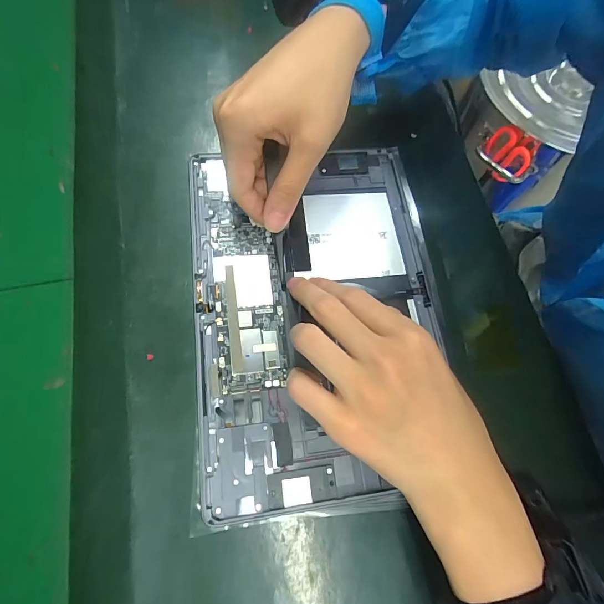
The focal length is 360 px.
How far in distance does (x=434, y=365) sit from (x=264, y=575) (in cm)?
18.3

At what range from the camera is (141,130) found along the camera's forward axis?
36.0 cm

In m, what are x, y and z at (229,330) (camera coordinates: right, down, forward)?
(-0.048, 0.019, 0.237)

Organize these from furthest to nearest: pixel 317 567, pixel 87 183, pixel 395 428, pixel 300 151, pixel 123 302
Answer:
pixel 87 183 > pixel 123 302 > pixel 317 567 > pixel 300 151 > pixel 395 428

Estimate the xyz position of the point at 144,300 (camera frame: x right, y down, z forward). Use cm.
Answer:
(-13.1, -0.1, 29.5)

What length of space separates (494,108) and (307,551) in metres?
0.94

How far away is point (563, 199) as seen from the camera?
0.33 metres

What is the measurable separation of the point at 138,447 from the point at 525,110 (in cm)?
99.2

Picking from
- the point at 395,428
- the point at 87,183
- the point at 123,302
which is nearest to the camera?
the point at 395,428

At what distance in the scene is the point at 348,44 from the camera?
8.55 inches

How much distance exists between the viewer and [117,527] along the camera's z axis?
0.781 feet

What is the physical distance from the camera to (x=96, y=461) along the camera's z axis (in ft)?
0.83

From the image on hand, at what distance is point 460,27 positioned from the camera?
0.27m

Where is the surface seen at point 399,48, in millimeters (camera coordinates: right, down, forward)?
(75, -195, 273)

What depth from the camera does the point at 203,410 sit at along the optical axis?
215 millimetres

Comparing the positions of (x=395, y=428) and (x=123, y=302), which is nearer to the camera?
(x=395, y=428)

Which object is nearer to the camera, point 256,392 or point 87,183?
point 256,392

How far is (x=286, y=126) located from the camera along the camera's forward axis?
0.695 feet

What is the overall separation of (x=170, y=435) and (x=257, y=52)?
1.395ft

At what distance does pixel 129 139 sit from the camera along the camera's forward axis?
356 mm

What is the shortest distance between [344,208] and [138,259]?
0.595ft

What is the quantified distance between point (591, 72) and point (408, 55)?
162 millimetres

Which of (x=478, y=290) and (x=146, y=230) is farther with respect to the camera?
(x=478, y=290)
